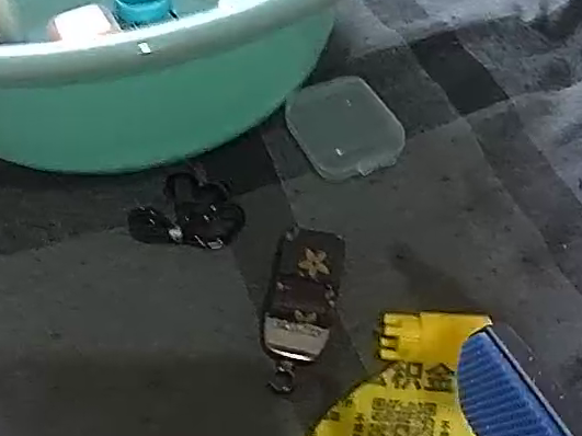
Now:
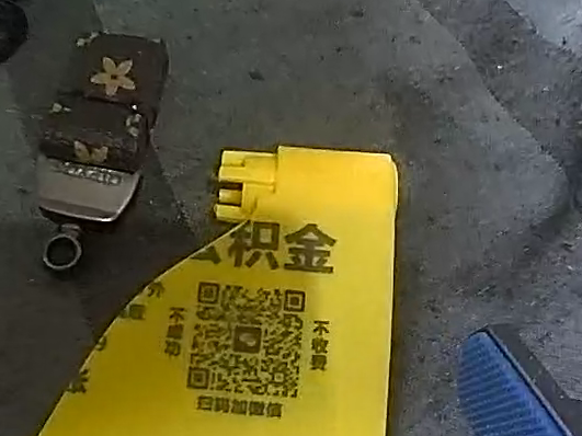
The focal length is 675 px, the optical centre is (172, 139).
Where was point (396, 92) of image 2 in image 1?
[494, 267]
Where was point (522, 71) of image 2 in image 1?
[579, 249]
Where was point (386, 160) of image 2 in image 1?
[486, 319]
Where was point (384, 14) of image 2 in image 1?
[487, 209]
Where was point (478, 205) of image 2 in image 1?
[544, 346]
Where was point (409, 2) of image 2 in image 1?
[505, 199]
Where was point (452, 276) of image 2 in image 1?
hidden
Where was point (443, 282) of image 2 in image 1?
hidden
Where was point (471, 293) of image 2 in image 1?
hidden
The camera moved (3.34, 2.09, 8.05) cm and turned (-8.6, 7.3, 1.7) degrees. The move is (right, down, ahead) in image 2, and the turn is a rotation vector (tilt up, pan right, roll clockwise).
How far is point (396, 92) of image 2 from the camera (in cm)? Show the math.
Match in image 1: (494, 267)
Lens distortion: too large to triangulate
Estimated depth ≈ 16.3 cm
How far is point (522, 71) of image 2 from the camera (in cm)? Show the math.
Match in image 1: (579, 249)
Lens distortion: too large to triangulate
Estimated depth ≈ 16.5 cm
